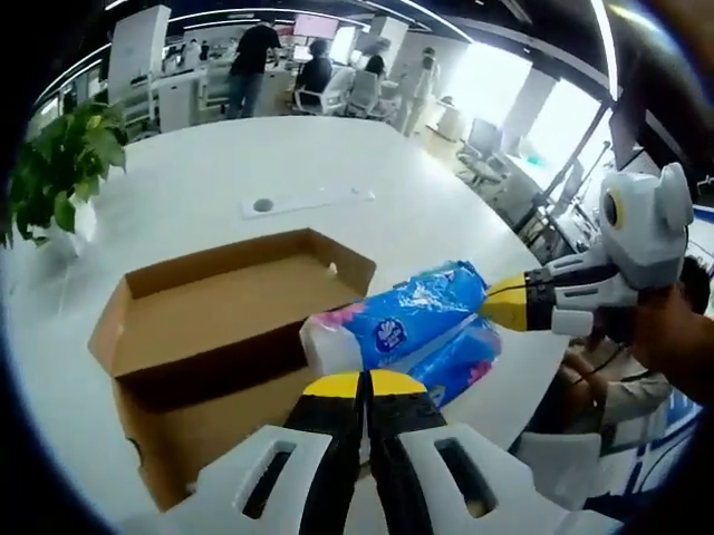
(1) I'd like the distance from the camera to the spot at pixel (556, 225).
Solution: Roughly 62.6cm from the viewpoint.
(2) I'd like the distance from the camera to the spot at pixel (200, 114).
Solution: Roughly 189.3cm from the viewpoint.
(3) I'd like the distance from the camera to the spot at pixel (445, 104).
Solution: Roughly 347.3cm from the viewpoint.
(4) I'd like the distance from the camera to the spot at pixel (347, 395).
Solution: Roughly 8.5cm from the viewpoint.
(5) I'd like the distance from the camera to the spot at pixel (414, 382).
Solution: Roughly 9.0cm from the viewpoint.
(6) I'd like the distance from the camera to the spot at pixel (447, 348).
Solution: Roughly 13.2cm from the viewpoint.
